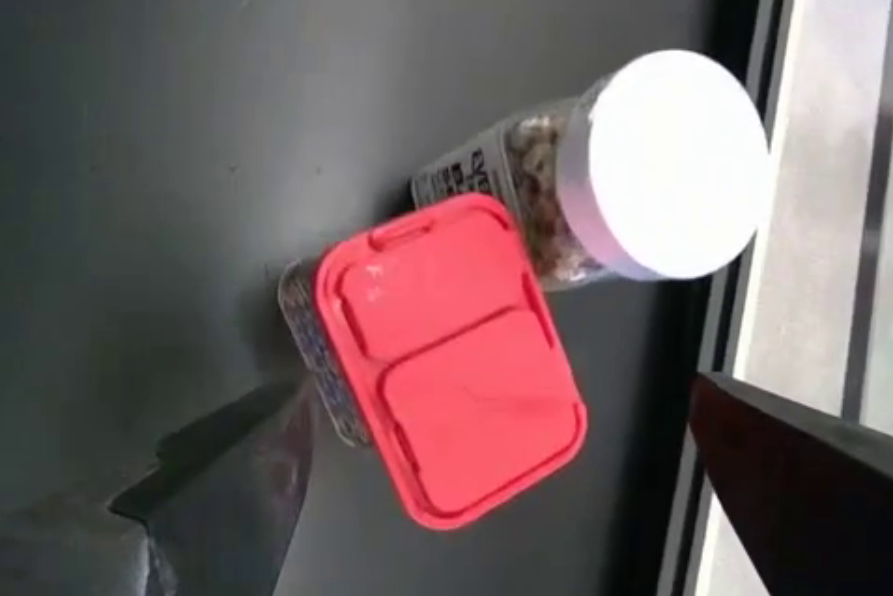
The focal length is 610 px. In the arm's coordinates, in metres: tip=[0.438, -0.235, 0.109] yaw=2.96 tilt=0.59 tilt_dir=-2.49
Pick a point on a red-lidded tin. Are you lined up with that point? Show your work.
Red-lidded tin: pixel (449, 383)
Where the gripper would land: (462, 386)
Error right in the image ≈ -0.003 m
Error up in the image ≈ 0.000 m
Image right, in the arm's axes = (cos(yaw), sin(yaw)) = (cos(2.96), sin(2.96)) = (-0.984, 0.181)
Image up, in the arm's axes = (-sin(yaw), cos(yaw)) = (-0.181, -0.984)
Move = error right × image right + error up × image up = -0.003 × (-0.984, 0.181) + 0.000 × (-0.181, -0.984) = (0.003, -0.001) m
Target = tip + move = (0.438, -0.235) + (0.003, -0.001) = (0.441, -0.236) m
Distance to move = √(0.003² + (-0.001)²) = 0.003 m
Lined up (within 0.02 m)? 0.003 < 0.02, so yes
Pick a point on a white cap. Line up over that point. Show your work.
White cap: pixel (673, 163)
Where the gripper would land: (462, 386)
Error right in the image ≈ 0.030 m
Error up in the image ≈ 0.045 m
Image right, in the arm's axes = (cos(yaw), sin(yaw)) = (cos(2.96), sin(2.96)) = (-0.984, 0.181)
Image up, in the arm's axes = (-sin(yaw), cos(yaw)) = (-0.181, -0.984)
Move = error right × image right + error up × image up = 0.030 × (-0.984, 0.181) + 0.045 × (-0.181, -0.984) = (-0.038, -0.039) m
Target = tip + move = (0.438, -0.235) + (-0.038, -0.039) = (0.400, -0.274) m
Distance to move = √((-0.038)² + (-0.039)²) = 0.054 m
Lined up before the move (within 0.02 m)? 0.054 ≥ 0.02, so no
